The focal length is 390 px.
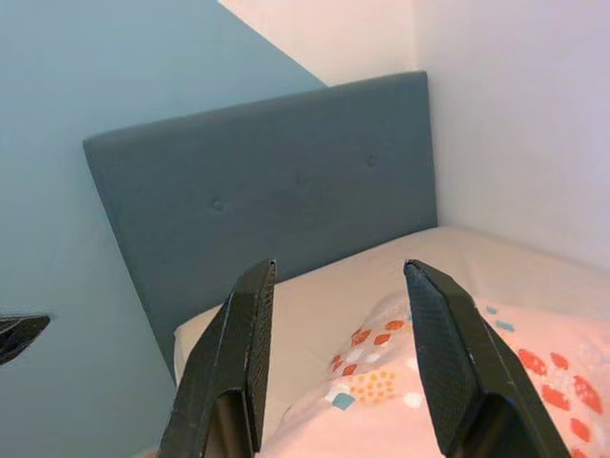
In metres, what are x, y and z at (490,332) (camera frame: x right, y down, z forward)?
(0.037, 0.022, 0.078)

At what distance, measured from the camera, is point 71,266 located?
0.829m

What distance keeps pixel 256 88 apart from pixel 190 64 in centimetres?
15.0

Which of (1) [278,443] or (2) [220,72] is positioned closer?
(1) [278,443]

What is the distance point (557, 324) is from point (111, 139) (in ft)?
2.659

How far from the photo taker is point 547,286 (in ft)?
2.501

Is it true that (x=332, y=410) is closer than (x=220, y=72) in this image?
Yes

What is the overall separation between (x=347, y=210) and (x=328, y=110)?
0.810ft

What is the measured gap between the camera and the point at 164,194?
2.657 feet

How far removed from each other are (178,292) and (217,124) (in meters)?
0.375

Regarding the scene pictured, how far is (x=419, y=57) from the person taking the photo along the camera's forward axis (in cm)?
100.8

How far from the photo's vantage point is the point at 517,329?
0.489 meters

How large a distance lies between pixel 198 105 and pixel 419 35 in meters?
0.583

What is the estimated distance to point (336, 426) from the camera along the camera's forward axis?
1.205 ft

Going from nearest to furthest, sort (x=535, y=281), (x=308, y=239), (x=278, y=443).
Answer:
(x=278, y=443), (x=535, y=281), (x=308, y=239)

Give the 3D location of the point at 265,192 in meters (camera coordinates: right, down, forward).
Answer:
(-0.097, -0.075, 0.883)

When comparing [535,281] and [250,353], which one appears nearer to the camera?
[250,353]

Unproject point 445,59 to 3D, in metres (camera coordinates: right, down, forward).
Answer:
(0.332, -0.400, 0.937)

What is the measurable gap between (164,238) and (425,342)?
2.628 feet

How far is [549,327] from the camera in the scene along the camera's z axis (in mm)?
499

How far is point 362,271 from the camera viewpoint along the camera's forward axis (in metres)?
0.908

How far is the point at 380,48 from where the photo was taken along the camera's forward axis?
3.167 feet

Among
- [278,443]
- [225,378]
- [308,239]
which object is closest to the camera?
[225,378]
